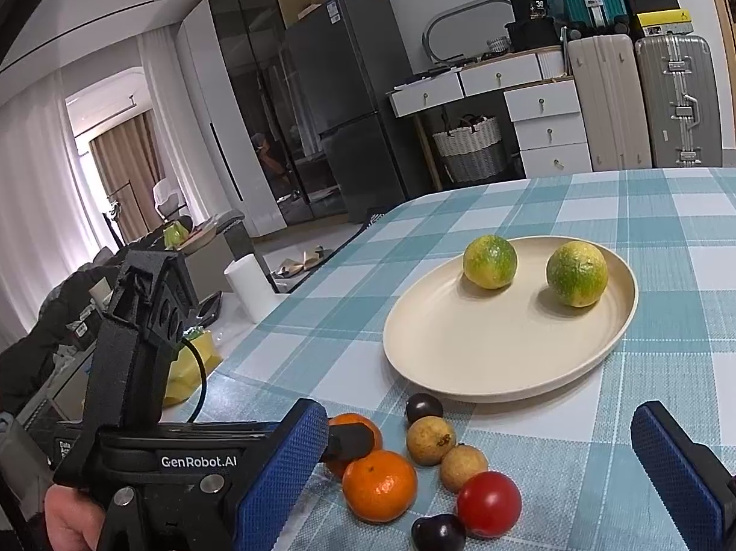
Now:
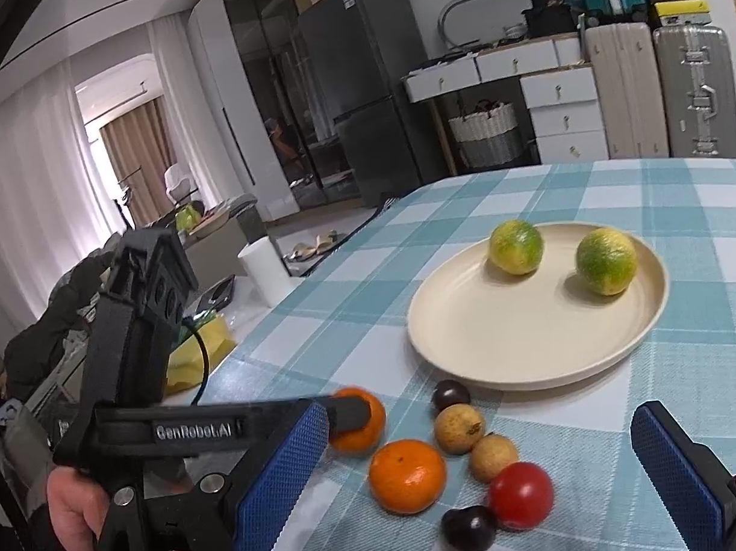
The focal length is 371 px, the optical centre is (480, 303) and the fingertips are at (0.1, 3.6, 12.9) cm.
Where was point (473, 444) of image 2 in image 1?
[443, 455]
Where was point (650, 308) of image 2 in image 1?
[621, 320]
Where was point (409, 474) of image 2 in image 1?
[379, 483]
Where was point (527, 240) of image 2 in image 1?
[500, 255]
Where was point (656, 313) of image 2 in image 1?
[624, 324]
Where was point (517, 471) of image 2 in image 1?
[483, 481]
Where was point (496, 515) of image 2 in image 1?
[464, 524]
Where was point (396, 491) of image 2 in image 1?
[367, 500]
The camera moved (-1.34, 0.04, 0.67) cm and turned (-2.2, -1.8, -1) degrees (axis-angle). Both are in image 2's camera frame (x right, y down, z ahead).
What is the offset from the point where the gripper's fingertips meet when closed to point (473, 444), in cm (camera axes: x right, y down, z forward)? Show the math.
In image 1: (443, 455)
Lens distortion: too large to triangulate
Estimated depth ≈ 22.1 cm
Right of the camera ≈ -0.4 cm
Down from the camera ≈ 8.9 cm
Offset = (right, down, depth) − fingertips = (-0.4, 8.9, 22.1) − (0.1, 3.6, 12.9) = (-0.5, 5.3, 9.2) cm
Between the fingers? no
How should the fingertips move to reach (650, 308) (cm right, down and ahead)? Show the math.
In image 1: (621, 320)
Lens distortion: too large to triangulate
Estimated depth ≈ 27.6 cm
Right of the camera ≈ 13.7 cm
Down from the camera ≈ 0.5 cm
Offset = (right, down, depth) − fingertips = (13.7, 0.5, 27.6) − (0.1, 3.6, 12.9) = (13.6, -3.1, 14.7) cm
Between the fingers? no
